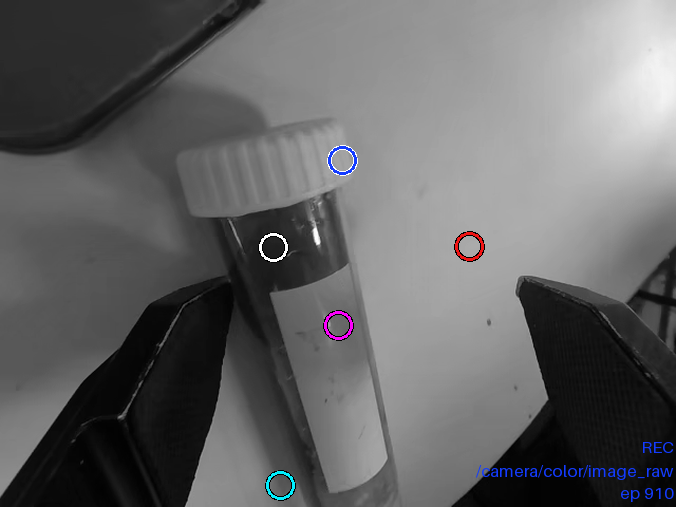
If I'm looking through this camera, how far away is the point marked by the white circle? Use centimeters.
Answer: 8.6 cm.
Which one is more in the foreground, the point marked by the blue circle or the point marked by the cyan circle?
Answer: The point marked by the blue circle.
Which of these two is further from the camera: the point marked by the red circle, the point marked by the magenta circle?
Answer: The point marked by the red circle.
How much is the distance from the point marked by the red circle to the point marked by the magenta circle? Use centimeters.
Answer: 8.0 cm.
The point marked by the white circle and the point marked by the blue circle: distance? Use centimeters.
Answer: 2.3 cm.
